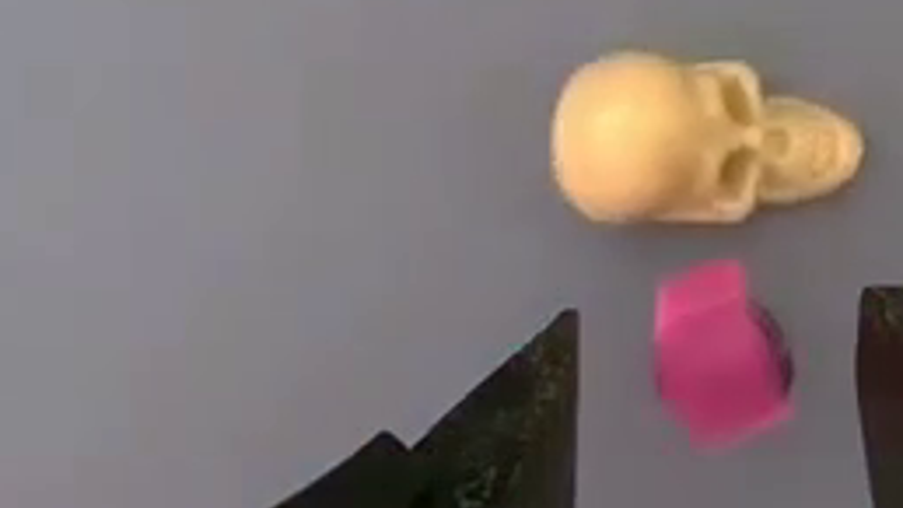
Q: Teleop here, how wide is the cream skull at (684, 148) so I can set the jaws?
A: Around 17 millimetres
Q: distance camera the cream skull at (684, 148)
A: Around 119 millimetres
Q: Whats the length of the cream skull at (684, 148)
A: Around 35 millimetres
